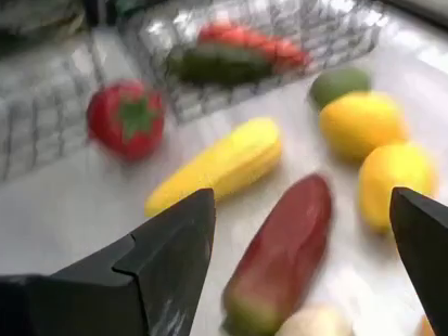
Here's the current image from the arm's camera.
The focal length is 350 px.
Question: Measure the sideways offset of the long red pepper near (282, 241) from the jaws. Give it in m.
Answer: left 0.003 metres

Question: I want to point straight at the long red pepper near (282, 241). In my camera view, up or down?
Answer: down

